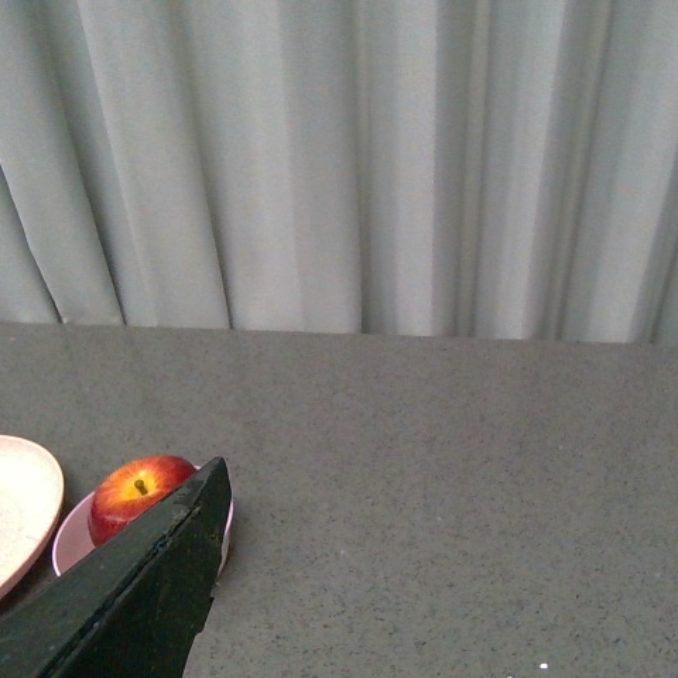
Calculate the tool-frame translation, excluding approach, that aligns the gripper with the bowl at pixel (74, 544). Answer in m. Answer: 0.247 m to the left, 0.257 m down.
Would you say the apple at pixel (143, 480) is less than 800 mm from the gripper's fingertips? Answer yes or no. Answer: Yes.
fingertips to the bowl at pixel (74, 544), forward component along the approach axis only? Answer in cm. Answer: 20.1 cm.
